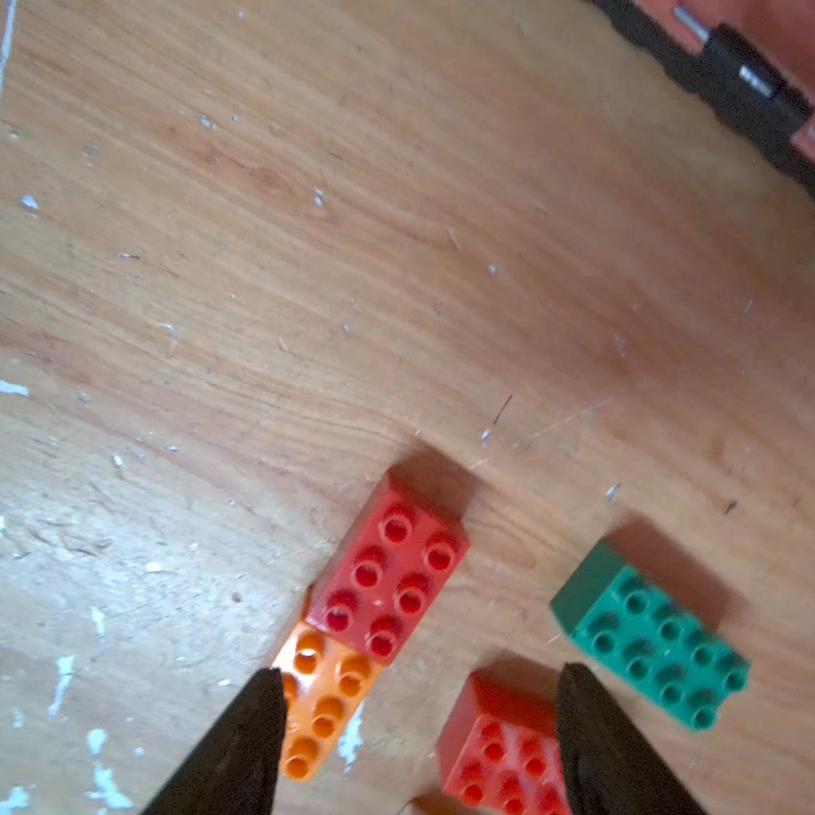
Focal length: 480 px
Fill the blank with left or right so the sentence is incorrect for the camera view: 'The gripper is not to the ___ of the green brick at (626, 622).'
left
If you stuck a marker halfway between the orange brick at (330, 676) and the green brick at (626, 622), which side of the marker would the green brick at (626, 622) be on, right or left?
right
